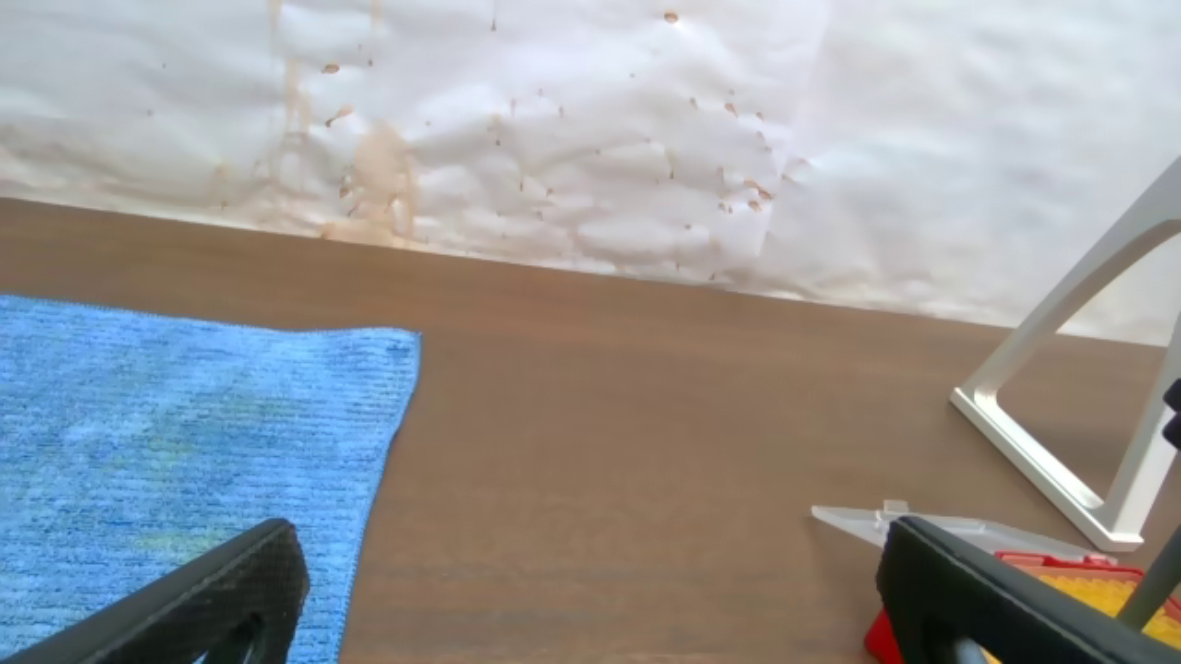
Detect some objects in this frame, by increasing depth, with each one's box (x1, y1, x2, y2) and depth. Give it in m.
1. blue towel: [0, 297, 419, 664], 0.317 m
2. white metal stand: [950, 159, 1181, 551], 0.376 m

